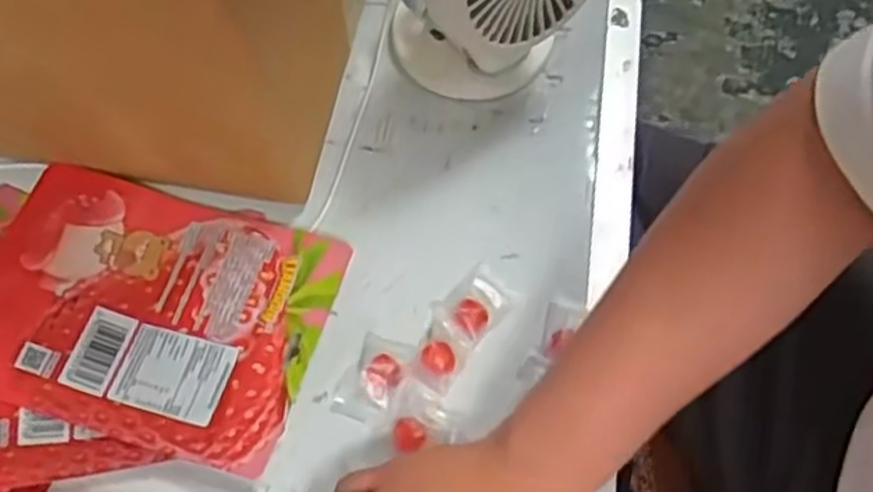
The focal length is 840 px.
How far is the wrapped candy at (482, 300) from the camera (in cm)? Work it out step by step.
Opposite edges: (456, 325), (501, 282)
Physical size ≈ 3.8 cm
Apparent size = √((501 - 456)² + (325 - 282)²) = 62 px
Distance = focal length · physical size / apparent size = 840 · 3.8 / 62 = 51.5 cm
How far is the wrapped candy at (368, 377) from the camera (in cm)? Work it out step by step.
Opposite edges: (391, 340), (350, 418)
Physical size ≈ 5.3 cm
Apparent size = √((391 - 350)² + (418 - 340)²) = 88 px
Distance = focal length · physical size / apparent size = 840 · 5.3 / 88 = 50.6 cm
